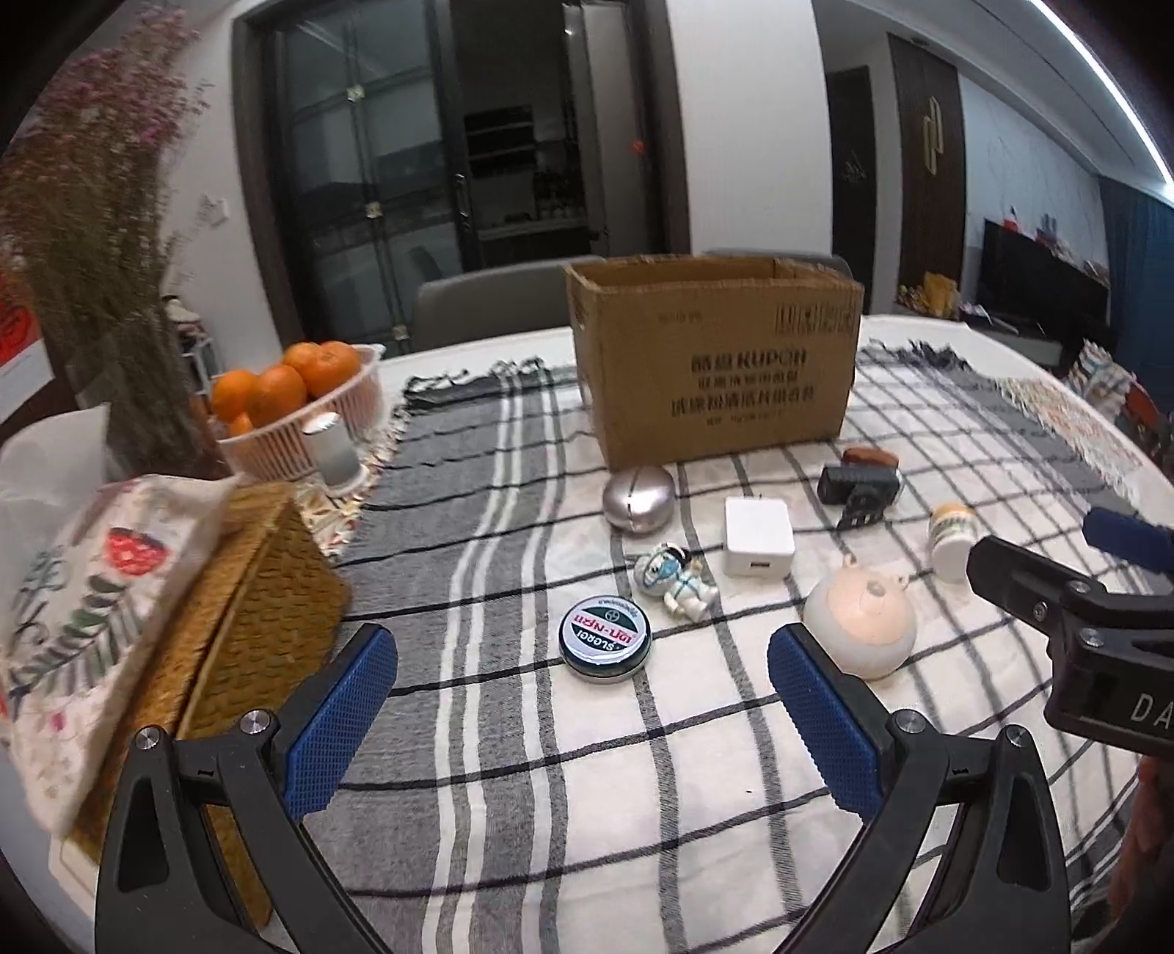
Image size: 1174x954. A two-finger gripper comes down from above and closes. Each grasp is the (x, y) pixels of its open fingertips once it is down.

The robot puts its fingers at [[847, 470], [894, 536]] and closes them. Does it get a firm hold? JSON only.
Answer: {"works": true}

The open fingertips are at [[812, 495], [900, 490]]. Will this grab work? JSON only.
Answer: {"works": true}

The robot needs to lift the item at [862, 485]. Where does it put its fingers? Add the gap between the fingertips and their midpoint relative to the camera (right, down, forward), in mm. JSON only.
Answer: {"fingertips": [[818, 502], [903, 497]], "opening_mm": 82, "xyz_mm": [217, 0, 301]}

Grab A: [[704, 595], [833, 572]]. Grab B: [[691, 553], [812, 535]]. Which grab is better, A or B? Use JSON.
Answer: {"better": "B", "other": "slips"}

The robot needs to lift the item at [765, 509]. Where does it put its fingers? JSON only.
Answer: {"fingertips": [[707, 541], [801, 545]]}

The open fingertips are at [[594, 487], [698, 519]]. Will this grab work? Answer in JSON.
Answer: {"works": false, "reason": "blocked"}

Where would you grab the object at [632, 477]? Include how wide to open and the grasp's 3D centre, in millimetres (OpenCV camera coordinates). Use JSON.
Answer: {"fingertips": [[588, 511], [688, 509]], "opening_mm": 71, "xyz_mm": [40, 8, 320]}

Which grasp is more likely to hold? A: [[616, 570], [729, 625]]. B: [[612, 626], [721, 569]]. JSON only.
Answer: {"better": "A", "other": "blocked"}

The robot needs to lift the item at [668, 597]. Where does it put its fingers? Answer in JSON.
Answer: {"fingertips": [[613, 563], [738, 627]]}

